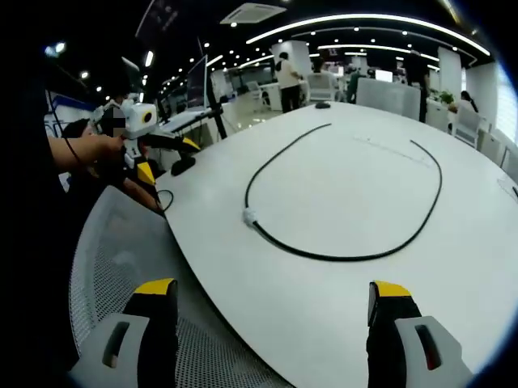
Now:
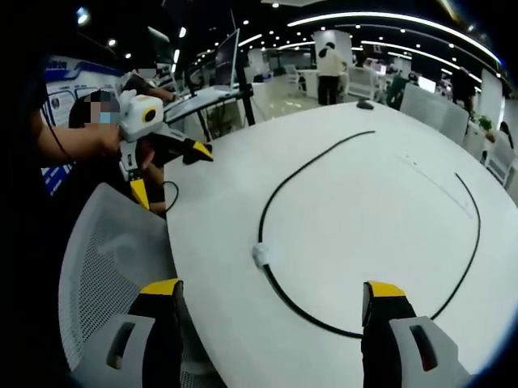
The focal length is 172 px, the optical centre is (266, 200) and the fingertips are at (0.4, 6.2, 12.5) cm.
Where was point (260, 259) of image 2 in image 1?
[249, 218]
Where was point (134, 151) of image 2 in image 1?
[137, 146]
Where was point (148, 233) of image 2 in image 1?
[152, 228]
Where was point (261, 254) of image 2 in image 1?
[250, 214]
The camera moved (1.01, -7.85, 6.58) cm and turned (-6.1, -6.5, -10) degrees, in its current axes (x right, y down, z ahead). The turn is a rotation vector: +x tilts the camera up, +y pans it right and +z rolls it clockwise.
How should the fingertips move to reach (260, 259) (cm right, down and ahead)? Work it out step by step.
Match in image 1: (249, 218)
Lens distortion: small
With the camera's turn undone = (249, 218) rotated by (6.1, 6.5, 10) degrees = (267, 198)
Parallax in y = 198 - 259 = -61 px
Pixels from centre = 198 - 200 = -2 px
Depth = (focal length * move down - pixels from centre * move ahead) / parallax = (172 * (-7.85) - (-2) * 6.58) / (-61) = (-1350.2 - (-13.16)) / (-61) = -1337.04 / (-61) = 21.9 cm
Right of the camera ~ -0.8 cm
Down from the camera ~ 7.9 cm
From the fingertips = (right, down, depth) - fingertips = (-0.8, 7.9, 21.9) - (0.4, 6.2, 12.5) = (-1.2, 1.7, 9.4) cm
Between the fingers? no
